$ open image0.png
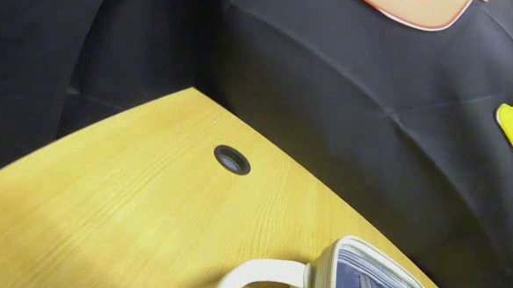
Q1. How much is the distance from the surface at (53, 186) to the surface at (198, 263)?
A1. Around 13.2 cm.

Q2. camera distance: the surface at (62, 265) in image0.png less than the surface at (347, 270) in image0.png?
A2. Yep.

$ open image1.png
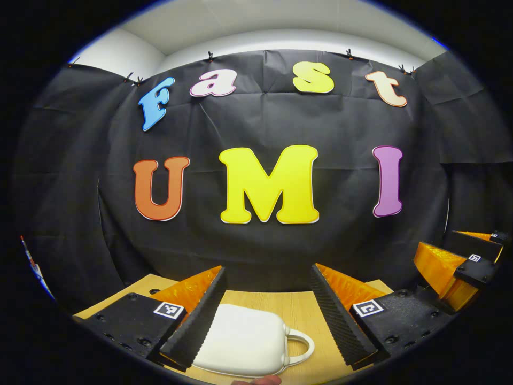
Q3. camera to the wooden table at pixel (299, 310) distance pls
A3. Around 44.7 cm.

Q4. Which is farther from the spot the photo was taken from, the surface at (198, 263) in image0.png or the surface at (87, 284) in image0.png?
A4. The surface at (198, 263) in image0.png.

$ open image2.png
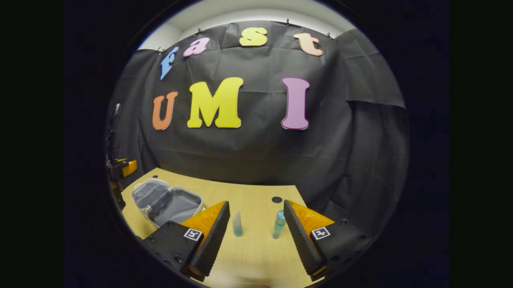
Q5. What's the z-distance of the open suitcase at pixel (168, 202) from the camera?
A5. Around 43.8 cm.

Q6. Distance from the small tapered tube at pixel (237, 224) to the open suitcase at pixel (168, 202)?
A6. Around 40.5 cm.

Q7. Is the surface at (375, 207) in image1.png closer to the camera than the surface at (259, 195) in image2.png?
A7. Yep.

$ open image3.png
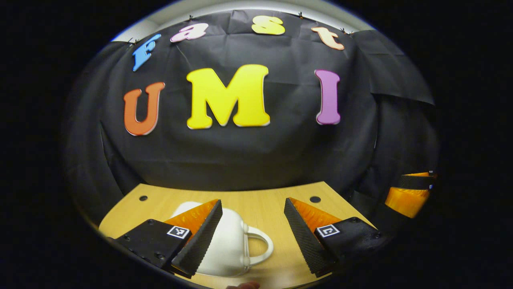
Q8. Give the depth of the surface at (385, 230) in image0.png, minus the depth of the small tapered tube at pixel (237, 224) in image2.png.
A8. 18.3 cm.

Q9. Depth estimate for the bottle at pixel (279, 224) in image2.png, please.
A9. Around 30.7 cm.

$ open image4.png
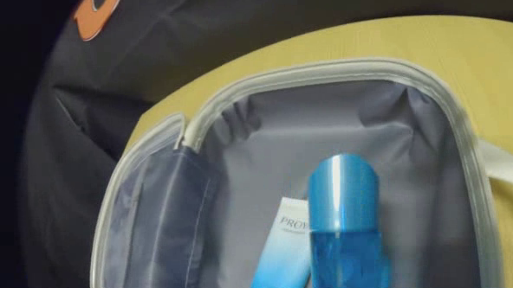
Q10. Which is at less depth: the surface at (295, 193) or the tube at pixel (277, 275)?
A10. The tube at pixel (277, 275).

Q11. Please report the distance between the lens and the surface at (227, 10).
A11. Around 44.8 cm.

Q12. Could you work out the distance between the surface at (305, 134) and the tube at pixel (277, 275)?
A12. Around 15.5 cm.

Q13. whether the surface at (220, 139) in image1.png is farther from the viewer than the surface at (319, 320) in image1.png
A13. Yep.

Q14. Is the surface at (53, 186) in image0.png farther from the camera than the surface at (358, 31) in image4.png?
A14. Nope.

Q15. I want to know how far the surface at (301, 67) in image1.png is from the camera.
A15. Around 59.3 cm.

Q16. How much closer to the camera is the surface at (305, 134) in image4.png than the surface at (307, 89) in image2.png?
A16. 31.3 cm.

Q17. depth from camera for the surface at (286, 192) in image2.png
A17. Around 66.5 cm.

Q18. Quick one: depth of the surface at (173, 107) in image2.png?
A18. Around 65.0 cm.

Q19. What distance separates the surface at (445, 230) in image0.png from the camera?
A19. Around 46.9 cm.

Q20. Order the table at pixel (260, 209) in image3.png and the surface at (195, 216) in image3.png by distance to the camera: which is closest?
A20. The surface at (195, 216) in image3.png.

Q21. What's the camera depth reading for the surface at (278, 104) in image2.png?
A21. Around 60.1 cm.

